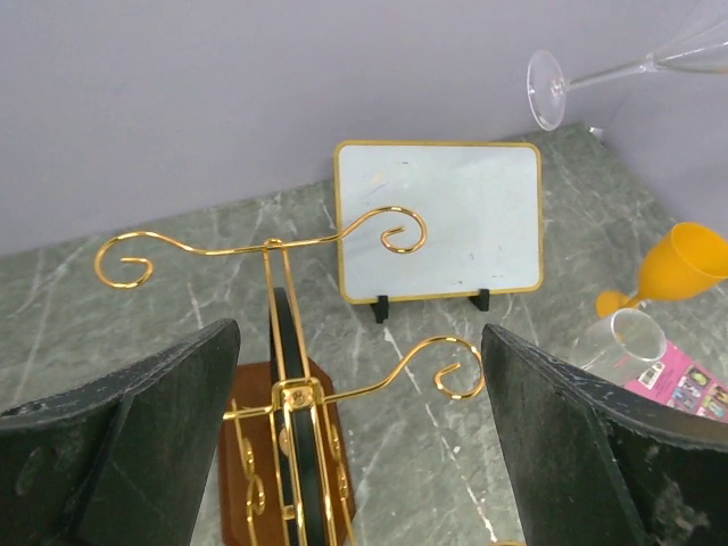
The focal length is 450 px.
Operator: How far is pixel column 658, row 284 from me, looking through this camera?
[a] 56.7 cm
[b] 82.2 cm
Robot: [a] 56.7 cm
Operator: Less than 30 cm between the lens and pixel column 497, row 282?
[a] Yes
[b] No
Robot: [b] No
Operator: What distance separates pixel column 214, row 488 from the camera?
[a] 46.6 cm
[b] 69.5 cm
Robot: [a] 46.6 cm
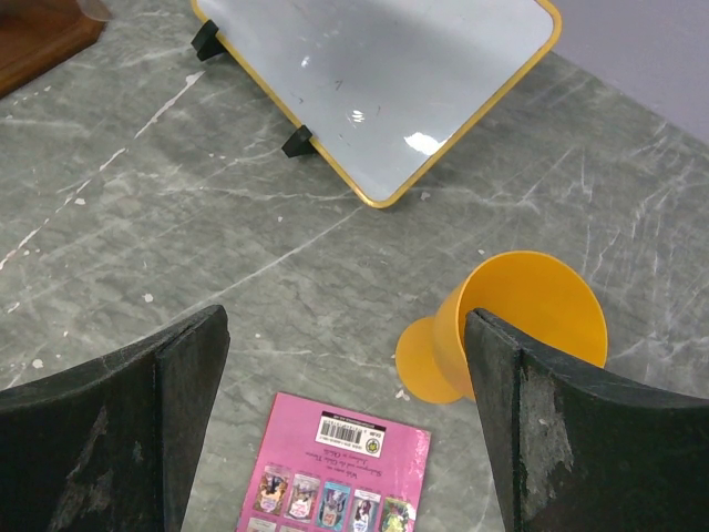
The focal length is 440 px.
Operator: How far is pixel column 388, row 460 from me, looking through this camera?
[a] 34.0 cm
[b] 7.8 cm
[c] 16.3 cm
[d] 3.7 cm
Robot: [a] 34.0 cm
Operator: Less than 10 cm between the lens and pixel column 553, row 278?
[a] Yes
[b] No
Robot: [b] No
Operator: What distance separates pixel column 578, row 450 from the camera?
[a] 4.2 cm
[b] 1.2 cm
[c] 2.3 cm
[d] 7.6 cm
Robot: [d] 7.6 cm
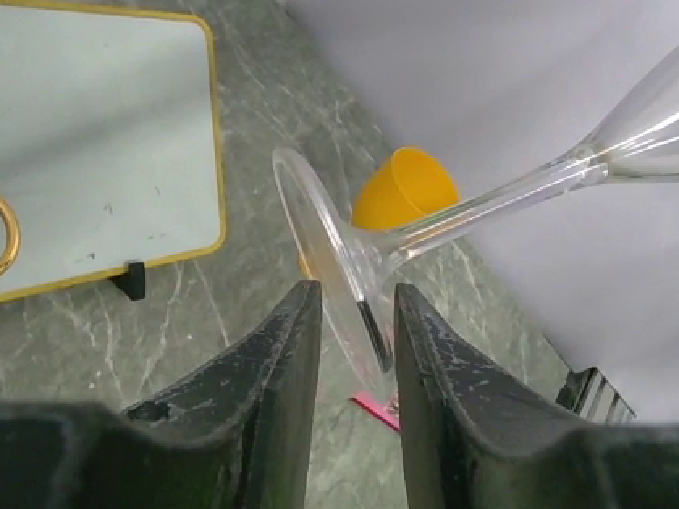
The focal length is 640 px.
Operator: How far is pixel column 616, row 92 from me, looking through this camera?
[a] 35.7 cm
[b] 73.1 cm
[c] 51.1 cm
[d] 25.0 cm
Robot: [b] 73.1 cm
Operator: Less than 100 cm between the lens and pixel column 97, row 193?
[a] Yes
[b] No
Robot: [a] Yes
Operator: What distance separates pixel column 235, row 215 from the camera?
[a] 94.0 cm
[b] 65.3 cm
Robot: [b] 65.3 cm
